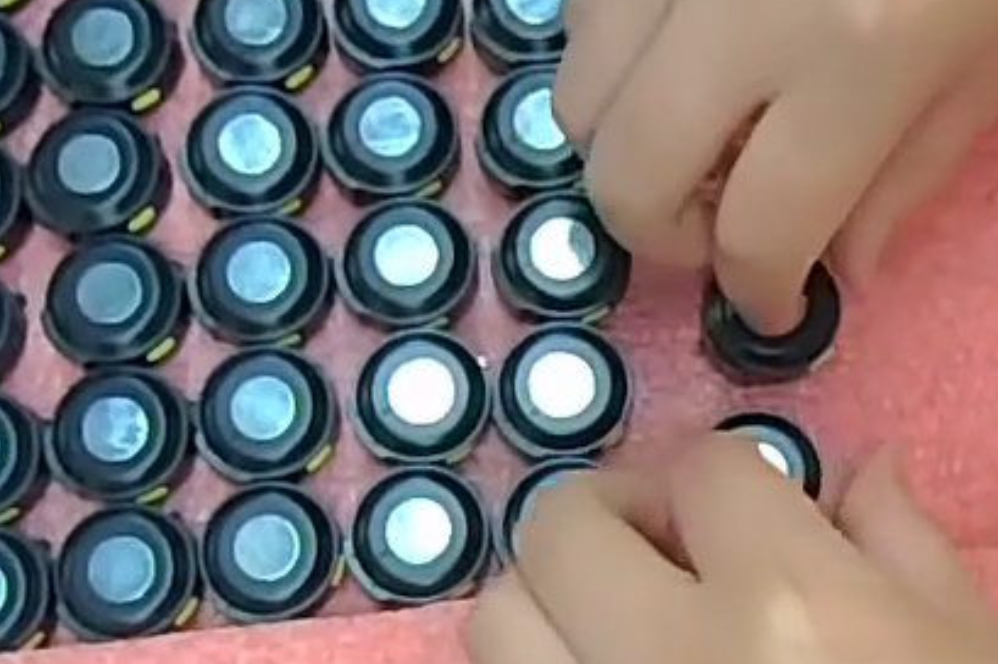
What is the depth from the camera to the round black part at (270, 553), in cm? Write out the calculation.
Edge pixels: (201, 553), (338, 553)
Physical span across the view ≈ 2.9 cm
Apparent span = 338 − 201 = 137 px
Focal length ≈ 1360 px
Distance = focal length × physical span / apparent span = 1360 × 2.9 / 137 = 28.8 cm
